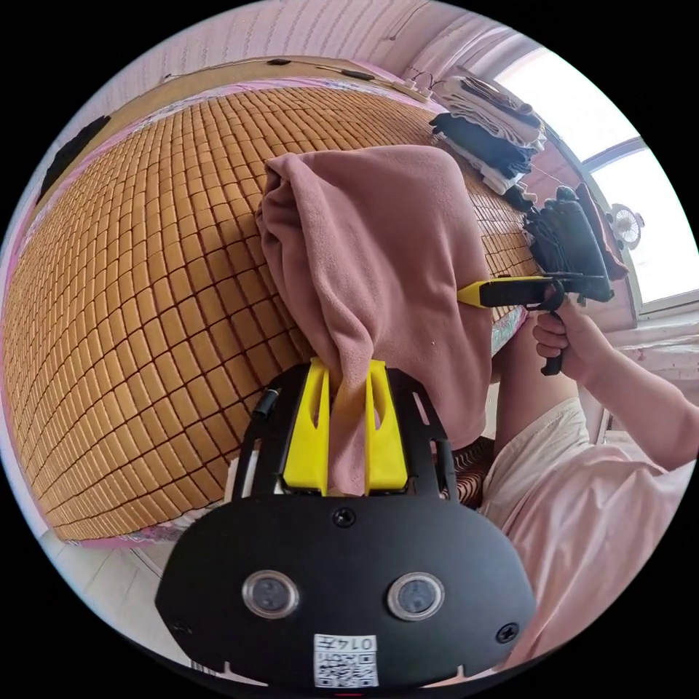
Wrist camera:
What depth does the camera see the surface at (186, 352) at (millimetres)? 191
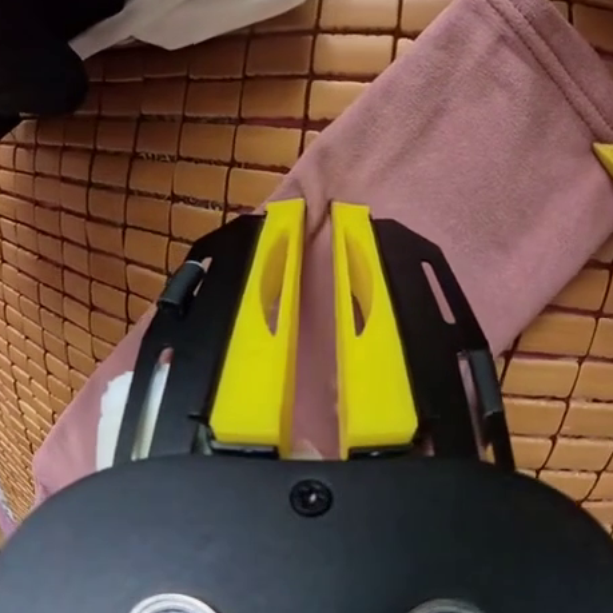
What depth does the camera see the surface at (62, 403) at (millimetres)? 397
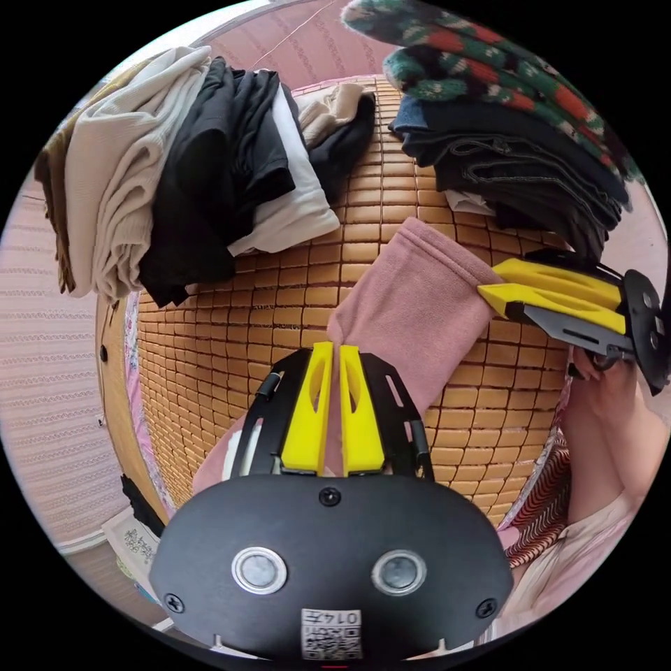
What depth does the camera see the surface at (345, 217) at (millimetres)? 235
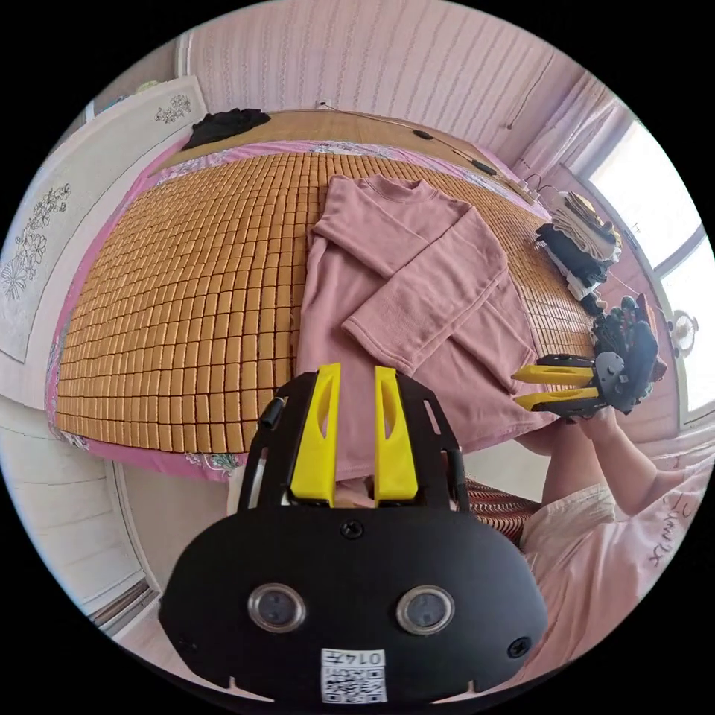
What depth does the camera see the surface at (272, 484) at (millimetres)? 60
